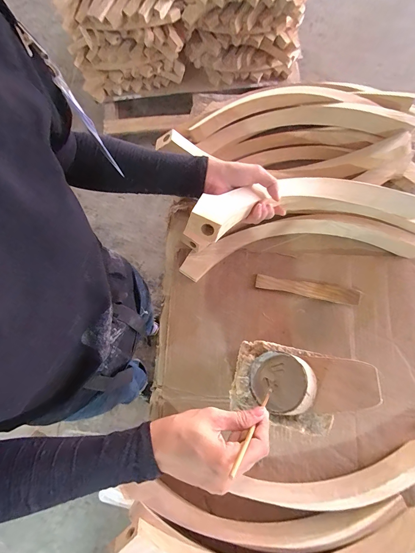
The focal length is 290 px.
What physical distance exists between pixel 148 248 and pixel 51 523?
1.217 m

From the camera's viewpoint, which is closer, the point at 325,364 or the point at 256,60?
the point at 325,364

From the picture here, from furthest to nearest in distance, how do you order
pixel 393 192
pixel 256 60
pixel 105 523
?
pixel 256 60
pixel 105 523
pixel 393 192

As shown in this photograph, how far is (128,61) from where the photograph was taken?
4.545 ft

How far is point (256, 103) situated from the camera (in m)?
0.605

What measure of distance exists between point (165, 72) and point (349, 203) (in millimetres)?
1352

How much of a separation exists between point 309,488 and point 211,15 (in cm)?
167.6

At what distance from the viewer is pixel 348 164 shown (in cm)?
62.1

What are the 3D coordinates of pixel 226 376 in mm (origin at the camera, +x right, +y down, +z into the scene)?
(39, 200, 583)

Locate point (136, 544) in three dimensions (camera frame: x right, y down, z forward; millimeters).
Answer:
(-103, 388, 423)

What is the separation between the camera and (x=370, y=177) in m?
0.606

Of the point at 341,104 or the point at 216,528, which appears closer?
the point at 216,528

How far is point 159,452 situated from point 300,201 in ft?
1.508

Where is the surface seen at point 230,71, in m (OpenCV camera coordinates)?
(0.117, -1.058, 1.505)

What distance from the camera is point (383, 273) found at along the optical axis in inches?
24.33

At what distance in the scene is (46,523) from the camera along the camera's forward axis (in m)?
1.164

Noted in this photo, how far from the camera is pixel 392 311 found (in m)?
0.600

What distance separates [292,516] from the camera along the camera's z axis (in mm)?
502

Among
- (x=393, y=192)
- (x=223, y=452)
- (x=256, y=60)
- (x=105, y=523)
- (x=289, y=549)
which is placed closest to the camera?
(x=223, y=452)

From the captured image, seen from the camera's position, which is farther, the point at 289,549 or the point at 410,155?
the point at 410,155

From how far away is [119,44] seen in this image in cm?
131.2

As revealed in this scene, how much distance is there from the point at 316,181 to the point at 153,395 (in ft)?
1.684

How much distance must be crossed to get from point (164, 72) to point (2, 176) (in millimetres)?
1595
